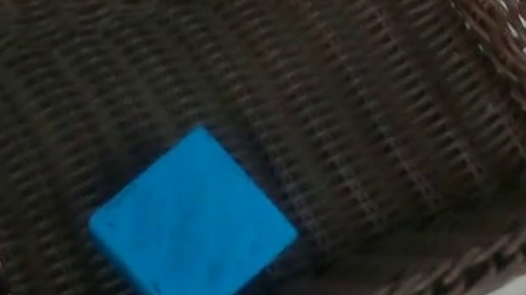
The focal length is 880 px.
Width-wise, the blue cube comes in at 0.050 m.
